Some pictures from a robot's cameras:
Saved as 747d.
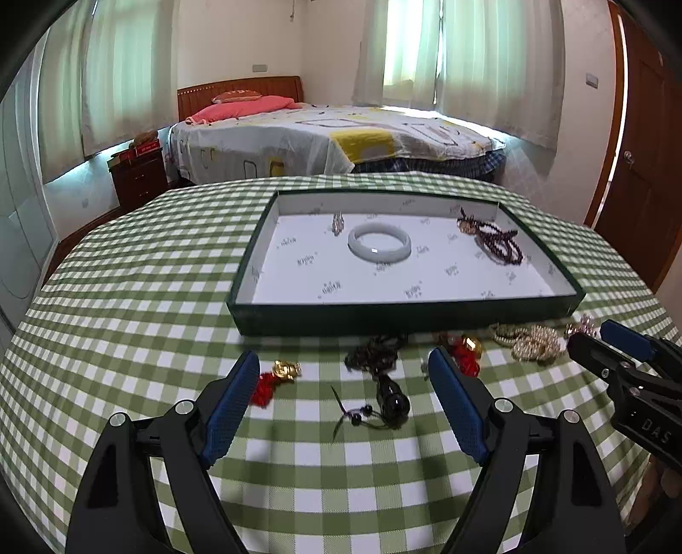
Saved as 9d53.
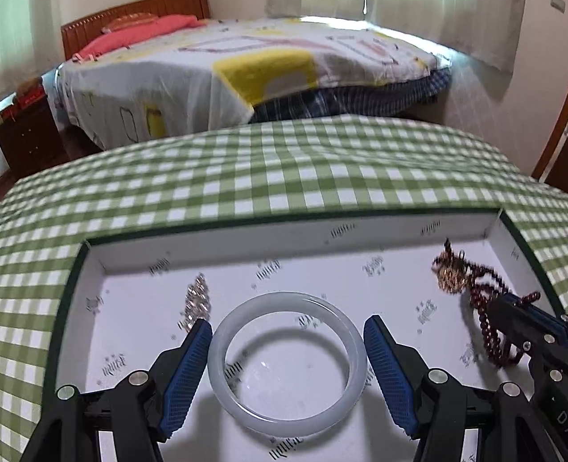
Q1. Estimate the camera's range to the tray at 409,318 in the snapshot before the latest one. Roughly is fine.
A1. Looks like 181 mm.

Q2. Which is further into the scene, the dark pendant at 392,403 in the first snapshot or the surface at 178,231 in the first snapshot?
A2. Farther: the surface at 178,231 in the first snapshot

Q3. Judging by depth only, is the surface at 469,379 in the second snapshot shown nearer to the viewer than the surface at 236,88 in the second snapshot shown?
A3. Yes.

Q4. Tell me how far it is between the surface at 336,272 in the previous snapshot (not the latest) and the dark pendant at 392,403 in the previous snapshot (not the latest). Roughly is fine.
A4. Roughly 139 mm.

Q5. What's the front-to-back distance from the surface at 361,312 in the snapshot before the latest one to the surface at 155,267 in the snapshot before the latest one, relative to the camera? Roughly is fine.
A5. 78 mm.

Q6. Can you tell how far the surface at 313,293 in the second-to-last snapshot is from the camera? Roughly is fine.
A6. Roughly 224 mm from the viewpoint.

